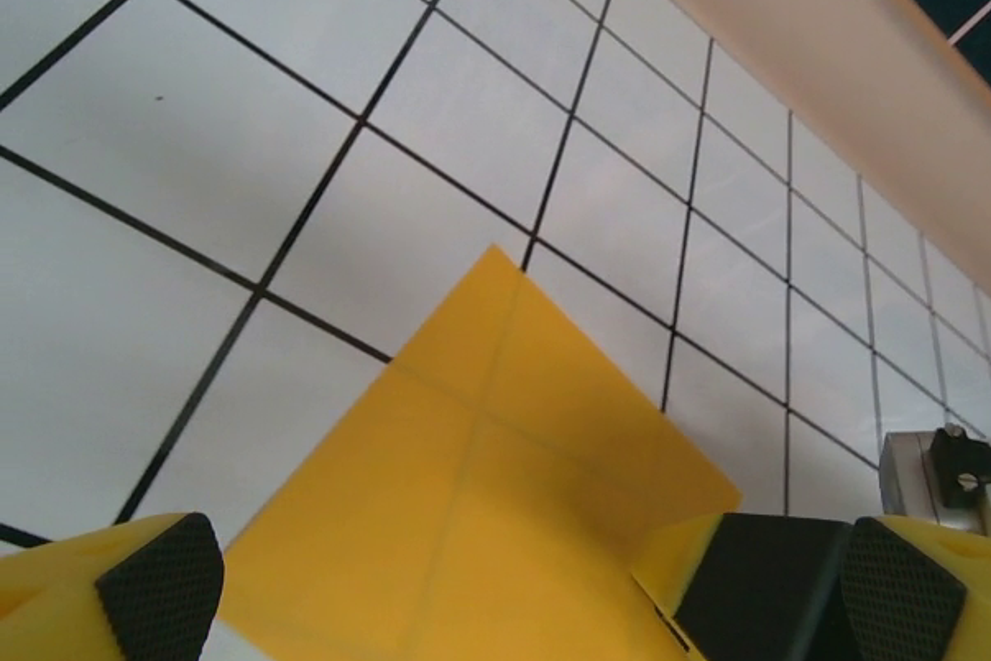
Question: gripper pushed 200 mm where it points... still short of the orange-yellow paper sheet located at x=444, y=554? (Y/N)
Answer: N

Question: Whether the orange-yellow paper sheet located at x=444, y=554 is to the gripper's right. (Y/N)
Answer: N

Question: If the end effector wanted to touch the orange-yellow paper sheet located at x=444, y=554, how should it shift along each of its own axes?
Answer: left: 31 mm / down: 118 mm / forward: 107 mm

